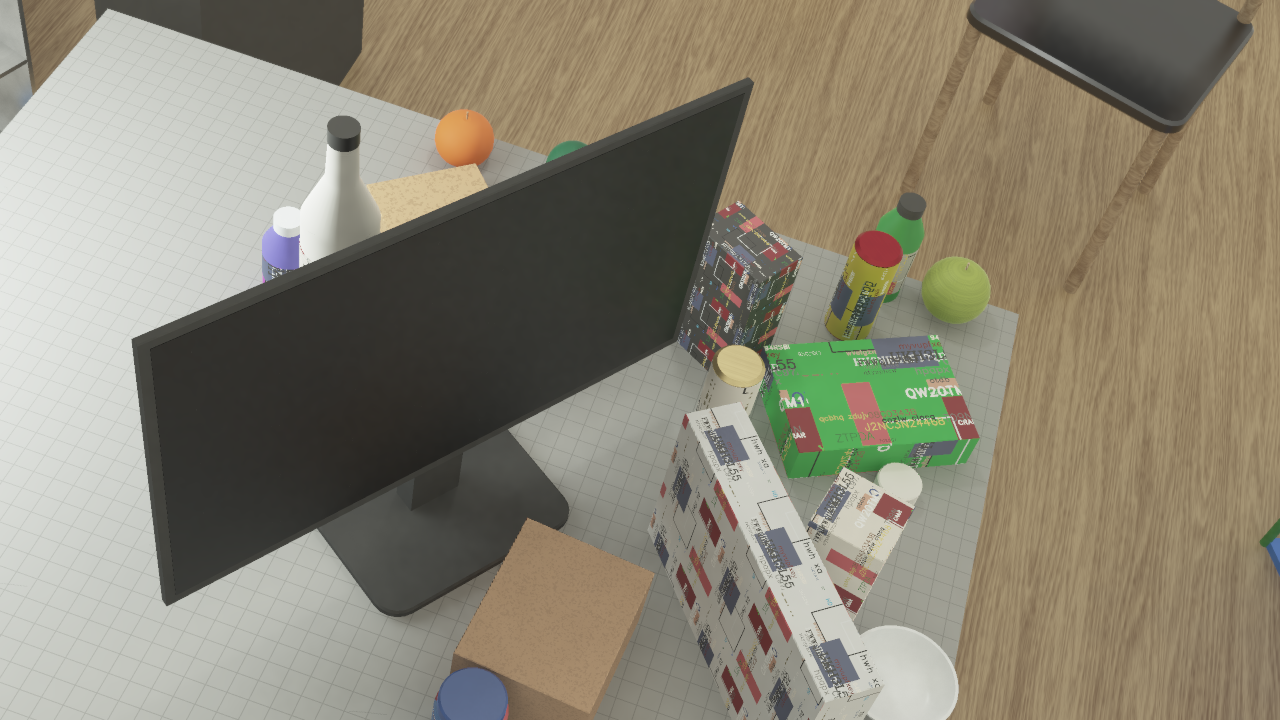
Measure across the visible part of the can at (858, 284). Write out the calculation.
Actual span: about 5.2 cm
Opposite edges: (840, 277), (885, 295)
Span in pixels = sqrt((885 - 840)^2 + (295 - 277)^2) = 48 px
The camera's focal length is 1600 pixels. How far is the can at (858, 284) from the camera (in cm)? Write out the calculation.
Distance = focal length * actual span / span in pixels = 1600 * 5.2 / 48 = 173.3 cm
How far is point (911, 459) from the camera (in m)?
1.672
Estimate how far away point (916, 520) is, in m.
1.645
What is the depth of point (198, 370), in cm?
114.3
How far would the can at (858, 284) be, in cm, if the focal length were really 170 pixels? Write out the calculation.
Distance = focal length * actual span / span in pixels = 170 * 5.2 / 48 = 18.4 cm
